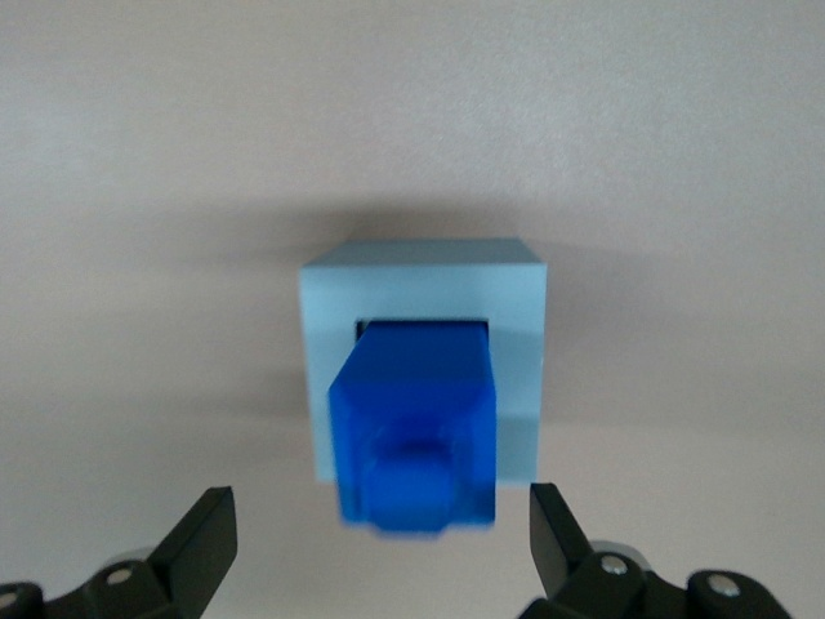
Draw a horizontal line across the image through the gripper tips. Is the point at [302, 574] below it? yes
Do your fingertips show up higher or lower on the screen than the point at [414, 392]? lower
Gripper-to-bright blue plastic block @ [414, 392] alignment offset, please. right: 0.3 inches, up: 1.3 inches
